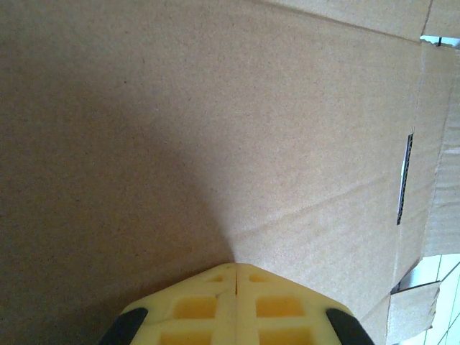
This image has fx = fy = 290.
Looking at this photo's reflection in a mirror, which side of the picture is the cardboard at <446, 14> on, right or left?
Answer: left
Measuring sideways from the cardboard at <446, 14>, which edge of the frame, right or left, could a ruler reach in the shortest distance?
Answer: right
